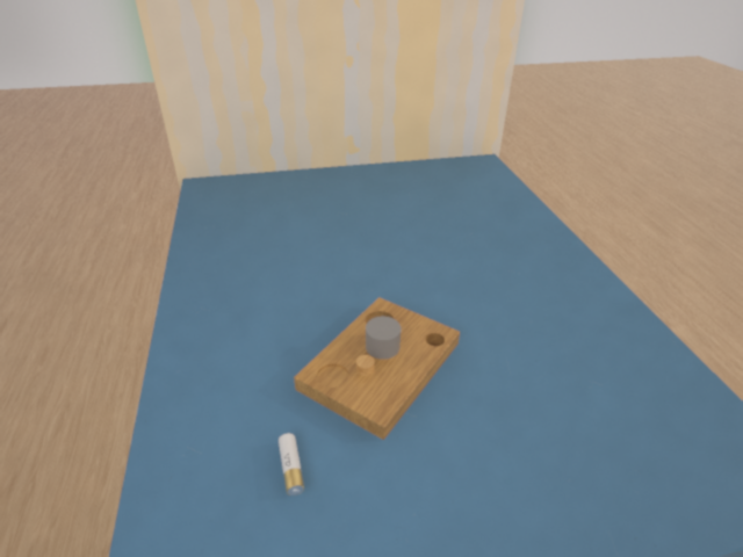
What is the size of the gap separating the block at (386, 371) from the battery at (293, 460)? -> Roughly 5.9 cm.
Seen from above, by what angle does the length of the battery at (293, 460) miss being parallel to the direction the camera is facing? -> Roughly 16°.
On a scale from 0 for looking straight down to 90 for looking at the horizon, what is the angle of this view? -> Roughly 53°.
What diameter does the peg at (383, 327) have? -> Roughly 4.5 cm.
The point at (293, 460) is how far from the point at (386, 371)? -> Roughly 15.8 cm.
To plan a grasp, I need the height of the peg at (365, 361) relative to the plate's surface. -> Roughly 1.4 cm.
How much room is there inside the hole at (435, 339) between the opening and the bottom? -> Roughly 1.9 cm.
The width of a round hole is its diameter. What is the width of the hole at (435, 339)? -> Roughly 2.6 cm.
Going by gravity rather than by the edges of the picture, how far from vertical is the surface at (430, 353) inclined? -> Roughly 90°.
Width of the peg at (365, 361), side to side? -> Roughly 2.3 cm.
